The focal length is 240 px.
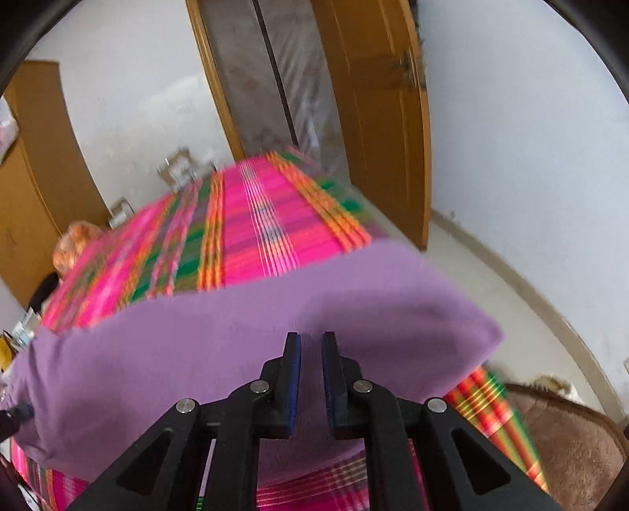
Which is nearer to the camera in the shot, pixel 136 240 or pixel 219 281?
pixel 219 281

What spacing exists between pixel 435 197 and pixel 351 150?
72.7 centimetres

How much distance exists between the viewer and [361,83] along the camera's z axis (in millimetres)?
1004

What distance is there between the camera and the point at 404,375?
0.11 metres

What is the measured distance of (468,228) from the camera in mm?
1074

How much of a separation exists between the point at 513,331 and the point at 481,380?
981 mm

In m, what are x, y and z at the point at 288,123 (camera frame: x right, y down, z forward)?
(-0.172, -1.126, 1.523)

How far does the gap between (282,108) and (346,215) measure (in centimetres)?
166.5

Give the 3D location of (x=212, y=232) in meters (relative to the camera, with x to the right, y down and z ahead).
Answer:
(-0.133, -0.057, 0.299)

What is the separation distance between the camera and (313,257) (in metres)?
0.21

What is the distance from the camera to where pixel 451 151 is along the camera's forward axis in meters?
0.95

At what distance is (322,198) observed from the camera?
0.30 meters

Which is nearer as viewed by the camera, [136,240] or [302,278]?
[302,278]

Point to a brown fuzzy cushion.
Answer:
(569, 444)

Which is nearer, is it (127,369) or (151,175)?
(127,369)

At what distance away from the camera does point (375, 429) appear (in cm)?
5.3

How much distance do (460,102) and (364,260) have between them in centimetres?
113.9

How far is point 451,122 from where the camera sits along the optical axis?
84.7 cm

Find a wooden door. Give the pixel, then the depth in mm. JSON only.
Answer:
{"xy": [377, 117], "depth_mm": 1047}

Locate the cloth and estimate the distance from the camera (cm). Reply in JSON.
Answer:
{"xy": [220, 342], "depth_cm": 13.7}
